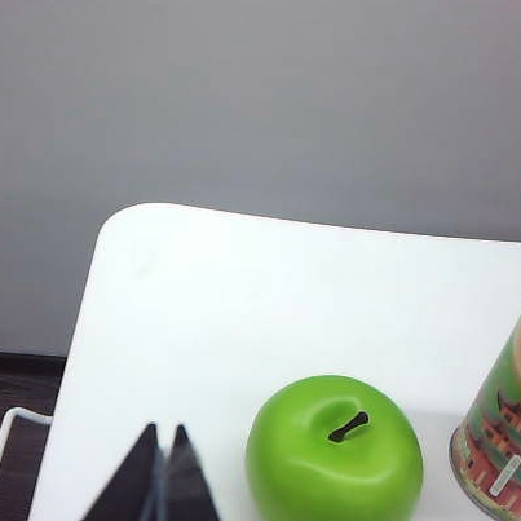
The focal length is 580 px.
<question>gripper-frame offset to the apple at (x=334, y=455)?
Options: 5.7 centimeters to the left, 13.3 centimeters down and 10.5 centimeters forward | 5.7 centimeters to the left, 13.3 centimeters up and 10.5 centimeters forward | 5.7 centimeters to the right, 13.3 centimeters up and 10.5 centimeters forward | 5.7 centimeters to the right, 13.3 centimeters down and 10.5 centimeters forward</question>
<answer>5.7 centimeters to the right, 13.3 centimeters down and 10.5 centimeters forward</answer>
